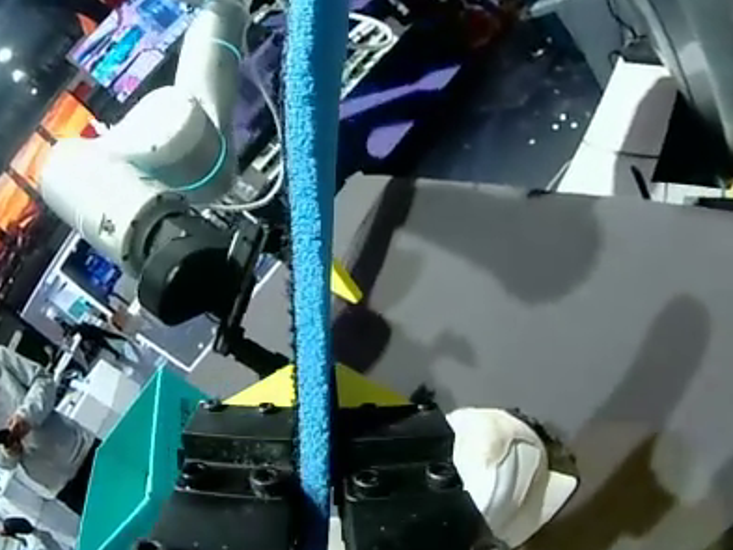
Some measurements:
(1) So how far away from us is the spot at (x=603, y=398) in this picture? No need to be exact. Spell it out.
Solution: twenty-seven centimetres
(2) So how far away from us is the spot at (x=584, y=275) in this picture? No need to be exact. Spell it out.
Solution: thirty-five centimetres
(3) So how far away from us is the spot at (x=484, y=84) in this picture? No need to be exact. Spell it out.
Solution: two hundred sixty centimetres
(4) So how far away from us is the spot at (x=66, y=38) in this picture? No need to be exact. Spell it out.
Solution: three hundred forty-six centimetres
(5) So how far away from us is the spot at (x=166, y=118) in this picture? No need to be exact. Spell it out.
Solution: thirty-nine centimetres
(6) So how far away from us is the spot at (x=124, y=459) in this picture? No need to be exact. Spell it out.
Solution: seventy-one centimetres
